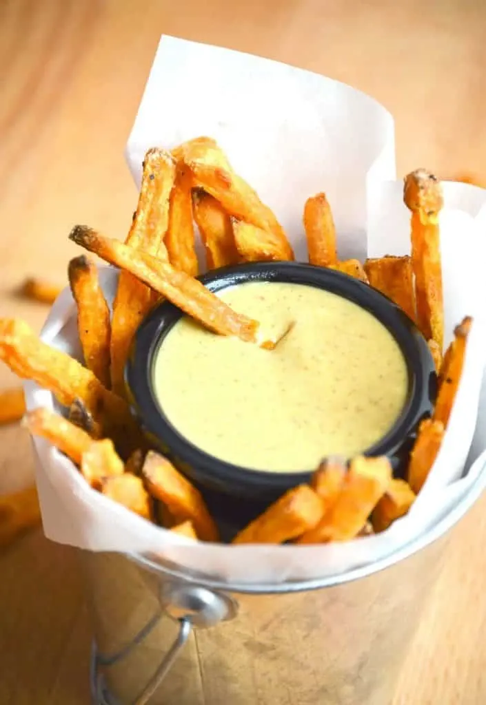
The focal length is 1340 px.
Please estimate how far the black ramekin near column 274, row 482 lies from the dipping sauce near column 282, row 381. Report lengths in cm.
3.3

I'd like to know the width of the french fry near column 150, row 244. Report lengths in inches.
0.4

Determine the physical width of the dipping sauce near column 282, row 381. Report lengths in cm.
5.8

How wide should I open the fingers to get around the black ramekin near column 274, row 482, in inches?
2.6

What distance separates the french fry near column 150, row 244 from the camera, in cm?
31.5

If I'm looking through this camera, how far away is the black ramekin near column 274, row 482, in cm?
28.2

